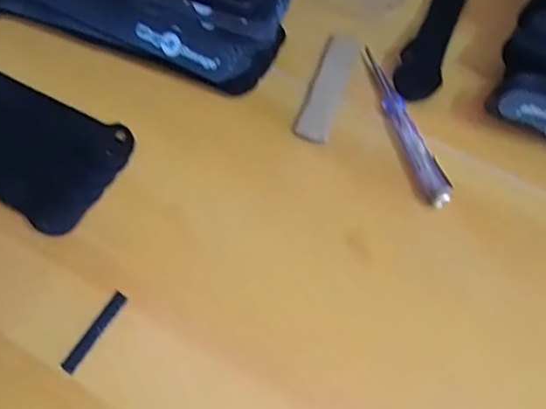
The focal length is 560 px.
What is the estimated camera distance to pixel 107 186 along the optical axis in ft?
1.08

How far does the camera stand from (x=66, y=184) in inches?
13.04

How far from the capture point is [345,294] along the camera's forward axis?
37.0cm

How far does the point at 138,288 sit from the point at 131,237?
32 millimetres

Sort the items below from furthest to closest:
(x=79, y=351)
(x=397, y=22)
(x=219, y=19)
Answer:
(x=397, y=22) → (x=219, y=19) → (x=79, y=351)

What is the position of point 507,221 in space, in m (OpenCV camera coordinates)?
(0.145, 0.011, 0.341)

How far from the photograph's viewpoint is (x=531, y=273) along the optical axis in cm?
33.0

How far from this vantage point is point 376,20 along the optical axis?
0.38 metres

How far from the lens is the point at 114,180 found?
0.33m

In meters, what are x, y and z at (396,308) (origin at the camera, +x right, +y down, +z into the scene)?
(0.080, 0.068, 0.359)

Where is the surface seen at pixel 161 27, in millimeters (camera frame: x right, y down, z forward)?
(-70, -111, 351)

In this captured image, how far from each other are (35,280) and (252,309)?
0.14m

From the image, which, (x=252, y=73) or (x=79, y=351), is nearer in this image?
(x=79, y=351)

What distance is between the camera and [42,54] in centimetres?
41.8

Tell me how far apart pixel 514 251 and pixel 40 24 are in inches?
13.32

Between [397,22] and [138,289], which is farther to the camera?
[397,22]

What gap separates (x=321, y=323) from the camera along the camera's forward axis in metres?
0.37

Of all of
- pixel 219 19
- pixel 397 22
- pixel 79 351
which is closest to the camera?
pixel 79 351

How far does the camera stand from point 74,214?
0.32 m

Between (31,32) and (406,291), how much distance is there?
321mm

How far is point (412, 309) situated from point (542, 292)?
0.254 feet

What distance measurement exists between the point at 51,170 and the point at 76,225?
0.140ft

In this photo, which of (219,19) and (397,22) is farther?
(397,22)
